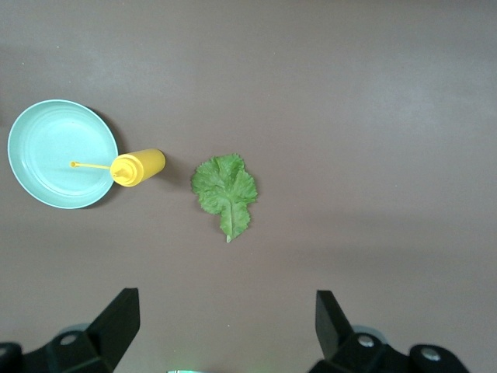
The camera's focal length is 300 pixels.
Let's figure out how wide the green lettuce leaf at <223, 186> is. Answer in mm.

111 millimetres.

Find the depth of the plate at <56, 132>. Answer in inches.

21.8 inches.

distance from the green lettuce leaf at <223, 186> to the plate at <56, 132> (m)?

0.326 metres.

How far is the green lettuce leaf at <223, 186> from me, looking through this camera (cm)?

57.2 centimetres.

